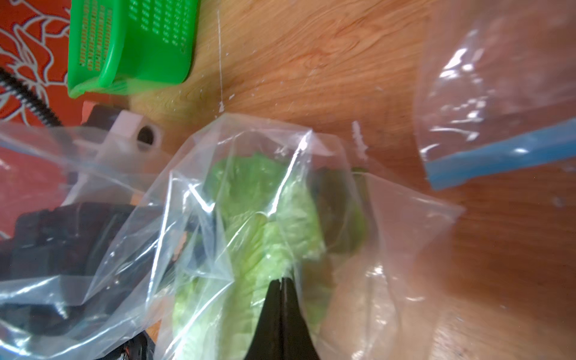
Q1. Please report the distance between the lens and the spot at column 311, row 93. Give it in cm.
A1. I'd estimate 17.0 cm.

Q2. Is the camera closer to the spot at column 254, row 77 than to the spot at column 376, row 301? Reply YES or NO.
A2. NO

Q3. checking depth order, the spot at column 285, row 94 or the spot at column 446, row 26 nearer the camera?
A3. Pretty sure it's the spot at column 446, row 26.

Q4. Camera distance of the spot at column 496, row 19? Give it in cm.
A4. It's 10.3 cm away.

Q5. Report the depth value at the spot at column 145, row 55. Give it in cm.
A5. That's 24.3 cm.

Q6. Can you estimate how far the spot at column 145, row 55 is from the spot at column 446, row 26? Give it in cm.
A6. Looks like 29.4 cm.

